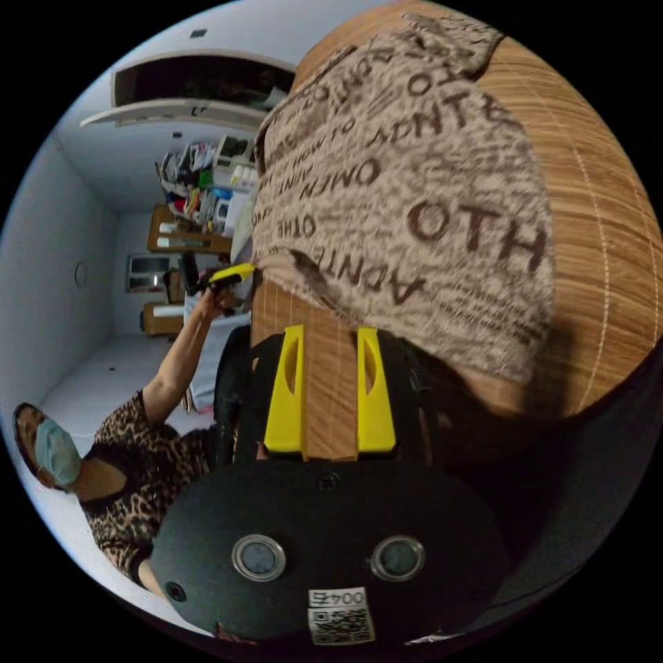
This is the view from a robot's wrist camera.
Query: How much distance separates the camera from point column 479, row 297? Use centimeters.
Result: Approximately 12.7 cm.
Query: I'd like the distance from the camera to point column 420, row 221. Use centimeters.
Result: Maybe 15.8 cm.
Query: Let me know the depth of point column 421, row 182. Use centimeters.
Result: Depth: 14.8 cm.
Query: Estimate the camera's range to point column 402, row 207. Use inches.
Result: 6.7 in or so.
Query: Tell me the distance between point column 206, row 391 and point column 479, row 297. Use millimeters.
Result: Roughly 1721 mm in a straight line.
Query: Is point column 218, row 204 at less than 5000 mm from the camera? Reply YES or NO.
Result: YES.
